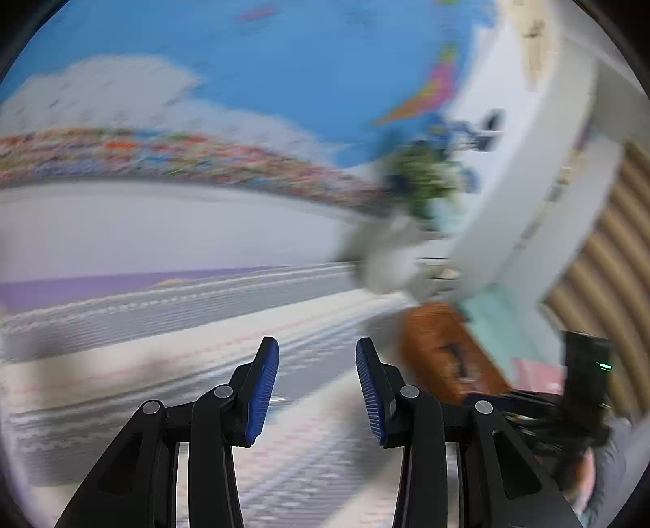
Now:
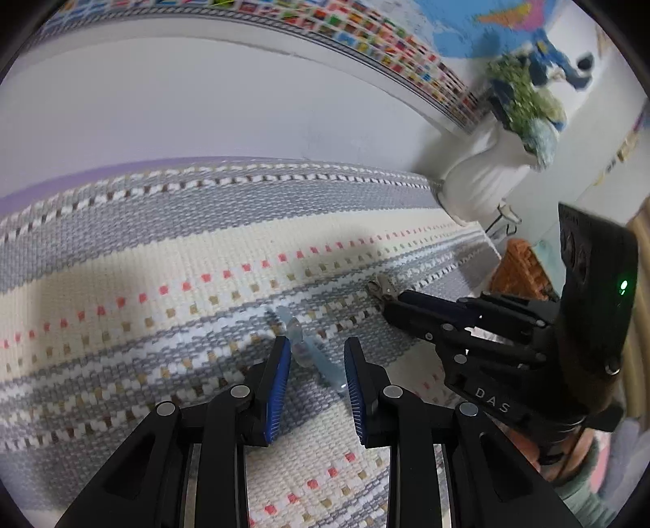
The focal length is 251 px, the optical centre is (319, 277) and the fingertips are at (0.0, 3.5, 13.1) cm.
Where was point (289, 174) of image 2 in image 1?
[223, 288]
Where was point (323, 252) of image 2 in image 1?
[254, 338]
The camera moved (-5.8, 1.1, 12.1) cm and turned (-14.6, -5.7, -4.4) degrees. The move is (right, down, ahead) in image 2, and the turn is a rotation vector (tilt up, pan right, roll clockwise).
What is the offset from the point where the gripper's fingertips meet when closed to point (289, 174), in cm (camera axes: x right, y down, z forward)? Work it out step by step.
In image 1: (223, 288)
Lens distortion: too large to triangulate
Depth by eye ~ 19.5 cm
Right of the camera ~ -2.5 cm
Down from the camera ~ -8.6 cm
Offset = (right, down, depth) - fingertips = (-2.5, -8.6, 19.5) - (0.0, 3.5, 13.1) = (-2.5, -12.1, 6.4) cm
Between the fingers? no
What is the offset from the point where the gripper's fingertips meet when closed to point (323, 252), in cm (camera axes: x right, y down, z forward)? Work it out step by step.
In image 1: (254, 338)
Lens distortion: too large to triangulate
Depth by eye ~ 17.8 cm
Right of the camera = (x - centre x) * depth / focal length = (323 - 319) * 17.8 / 251 = 0.3 cm
Down from the camera = (y - centre y) * depth / focal length = (252 - 277) * 17.8 / 251 = -1.8 cm
Offset = (right, down, depth) - fingertips = (0.3, -1.8, 17.8) - (0.0, 3.5, 13.1) = (0.3, -5.3, 4.7) cm
Between the fingers? no
